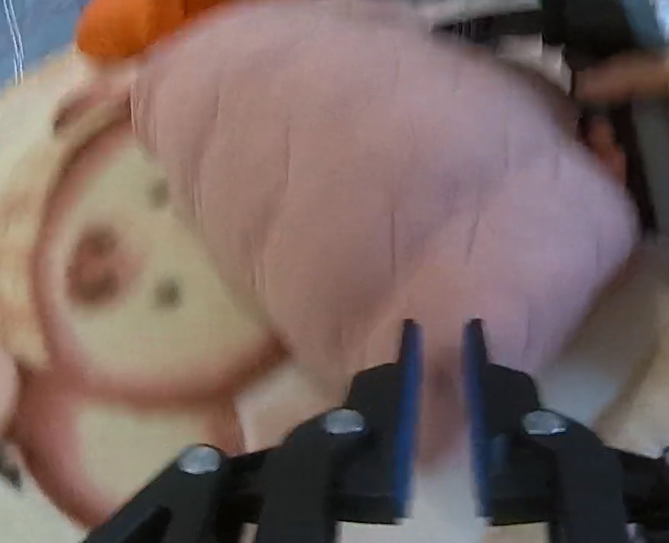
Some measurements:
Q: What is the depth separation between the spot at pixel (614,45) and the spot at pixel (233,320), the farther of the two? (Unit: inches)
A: 3.7
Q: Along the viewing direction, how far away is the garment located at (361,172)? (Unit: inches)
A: 6.8
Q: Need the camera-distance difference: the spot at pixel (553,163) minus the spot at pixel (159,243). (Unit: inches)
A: -4.6
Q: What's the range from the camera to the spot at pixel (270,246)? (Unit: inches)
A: 7.5
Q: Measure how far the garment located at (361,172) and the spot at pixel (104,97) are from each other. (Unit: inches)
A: 14.3
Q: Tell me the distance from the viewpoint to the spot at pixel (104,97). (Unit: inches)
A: 15.9
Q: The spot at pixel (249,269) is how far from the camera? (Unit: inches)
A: 8.1
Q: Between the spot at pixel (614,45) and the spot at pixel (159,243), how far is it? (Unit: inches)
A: 11.0
